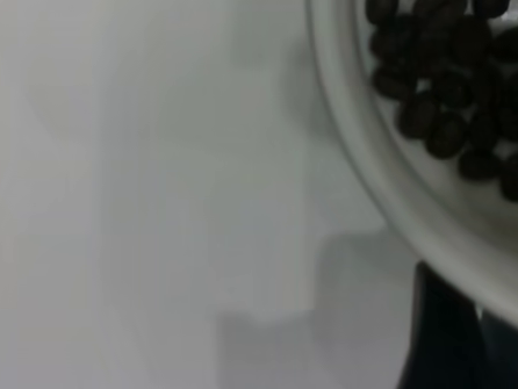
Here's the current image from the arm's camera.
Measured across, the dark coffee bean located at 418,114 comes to 1.2 cm.
